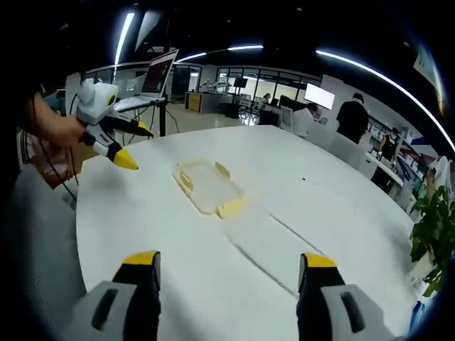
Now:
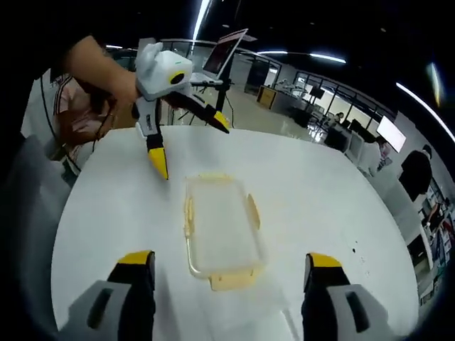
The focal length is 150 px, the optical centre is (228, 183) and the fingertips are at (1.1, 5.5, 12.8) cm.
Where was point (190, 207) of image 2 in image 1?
[183, 175]
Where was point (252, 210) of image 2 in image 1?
[221, 171]
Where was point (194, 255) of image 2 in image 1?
[197, 203]
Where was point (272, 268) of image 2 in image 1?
[251, 196]
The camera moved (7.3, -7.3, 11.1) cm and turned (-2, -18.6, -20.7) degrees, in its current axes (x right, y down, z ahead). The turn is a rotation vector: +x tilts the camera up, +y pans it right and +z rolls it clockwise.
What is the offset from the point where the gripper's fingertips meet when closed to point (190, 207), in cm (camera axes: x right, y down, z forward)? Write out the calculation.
Same point in image 1: (183, 175)
Lens distortion: small
Corrected for the turn = (183, 175) rotated by (2, 18.6, 20.7) degrees = (238, 164)
Shift in x = 238 - 190 = 48 px
Pixels from centre = 238 - 228 = 10 px
Depth = (focal length * move right - pixels from centre * move ahead) / shift = (150 * 7.3 - 10 * 11.1) / 48 = (1095 - 111) / 48 = 984 / 48 = 20.5 cm
Right of the camera ~ -5.4 cm
Down from the camera ~ 3.4 cm
Offset = (right, down, depth) - fingertips = (-5.4, 3.4, 20.5) - (1.1, 5.5, 12.8) = (-6.5, -2.1, 7.7) cm
If I closed now, would that point be between the fingertips? no
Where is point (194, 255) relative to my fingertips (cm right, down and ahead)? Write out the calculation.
Same point in image 1: (197, 203)
Lens distortion: too large to triangulate
Depth by eye ~ 18.0 cm
Right of the camera ~ -4.5 cm
Down from the camera ~ 9.7 cm
Offset = (right, down, depth) - fingertips = (-4.5, 9.7, 18.0) - (1.1, 5.5, 12.8) = (-5.6, 4.2, 5.2) cm
If I closed now, would that point be between the fingertips? no
